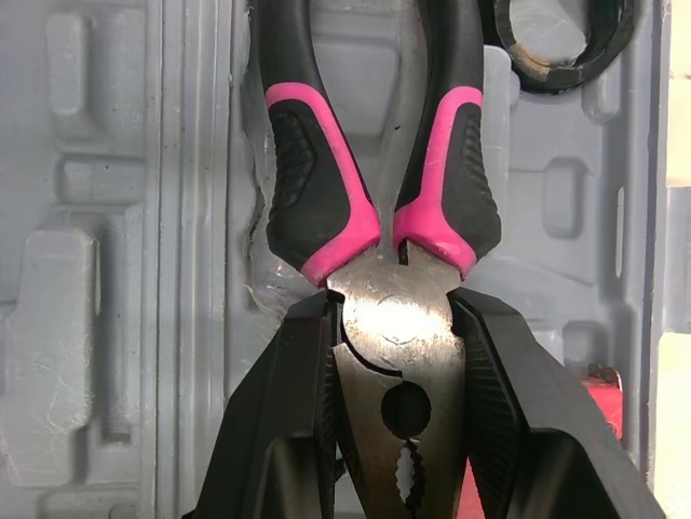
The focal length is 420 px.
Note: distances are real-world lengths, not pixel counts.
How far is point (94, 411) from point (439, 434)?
7.9 centimetres

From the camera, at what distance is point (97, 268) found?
98mm

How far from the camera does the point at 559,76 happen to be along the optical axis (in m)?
0.113

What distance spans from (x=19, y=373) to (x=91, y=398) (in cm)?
1.6

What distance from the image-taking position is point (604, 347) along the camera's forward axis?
0.116 metres

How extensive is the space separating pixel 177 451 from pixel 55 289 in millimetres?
47

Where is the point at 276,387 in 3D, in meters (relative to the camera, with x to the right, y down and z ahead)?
(-0.010, 0.018, 0.063)

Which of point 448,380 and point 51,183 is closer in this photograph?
point 448,380

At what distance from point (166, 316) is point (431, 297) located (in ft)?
0.197

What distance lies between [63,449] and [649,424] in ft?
0.489

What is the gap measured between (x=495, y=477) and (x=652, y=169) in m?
0.095

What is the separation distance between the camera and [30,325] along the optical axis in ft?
0.312

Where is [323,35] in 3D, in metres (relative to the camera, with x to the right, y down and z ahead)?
(-0.006, -0.059, 0.109)

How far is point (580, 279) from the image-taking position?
0.376ft

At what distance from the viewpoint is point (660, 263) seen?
0.363ft

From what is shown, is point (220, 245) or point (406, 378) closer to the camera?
point (406, 378)

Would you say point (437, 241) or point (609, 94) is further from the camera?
point (609, 94)

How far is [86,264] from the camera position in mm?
97

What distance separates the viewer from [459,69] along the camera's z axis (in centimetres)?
9.2

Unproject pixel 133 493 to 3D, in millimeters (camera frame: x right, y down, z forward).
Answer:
(-51, 55, 100)

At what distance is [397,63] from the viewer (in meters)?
0.110
